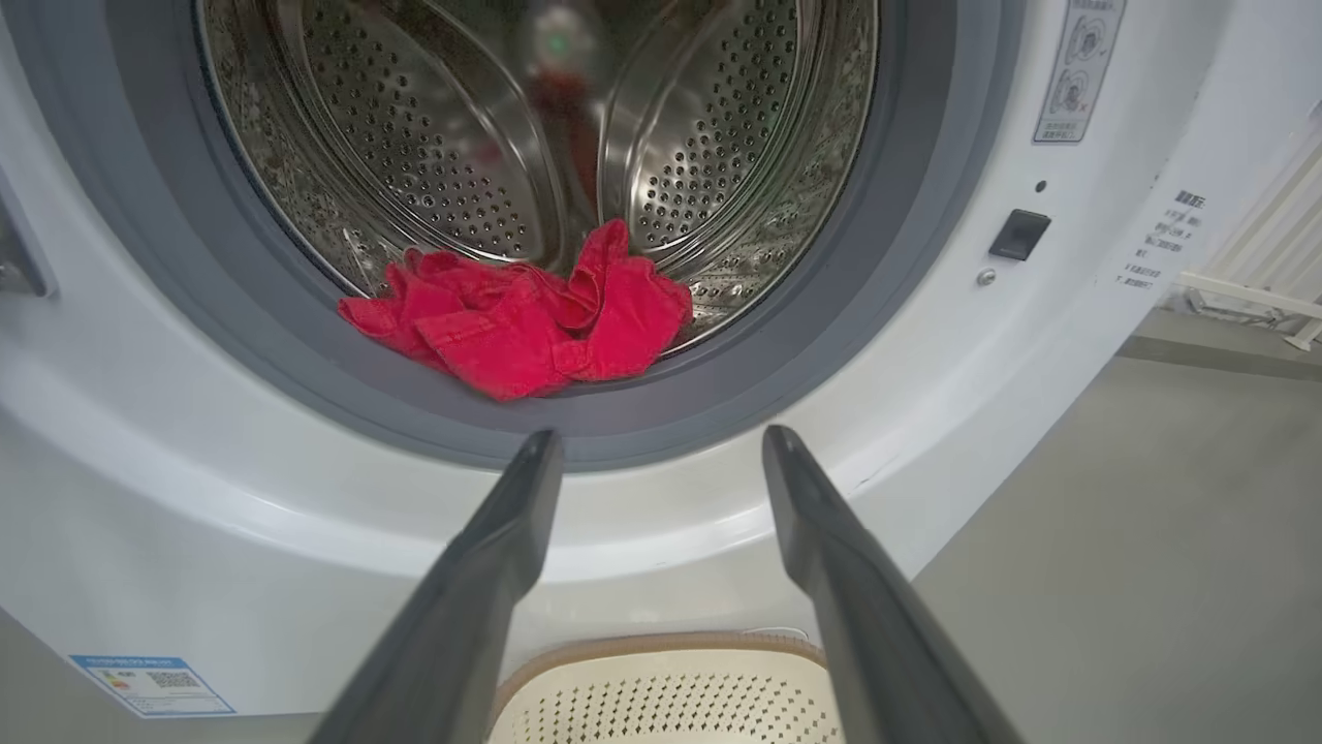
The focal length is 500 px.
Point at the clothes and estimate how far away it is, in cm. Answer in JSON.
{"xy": [522, 320], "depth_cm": 29.6}
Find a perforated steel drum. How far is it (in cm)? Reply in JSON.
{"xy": [465, 135], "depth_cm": 48.7}
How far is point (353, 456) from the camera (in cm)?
25.0
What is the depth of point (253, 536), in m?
0.248
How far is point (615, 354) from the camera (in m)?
0.306
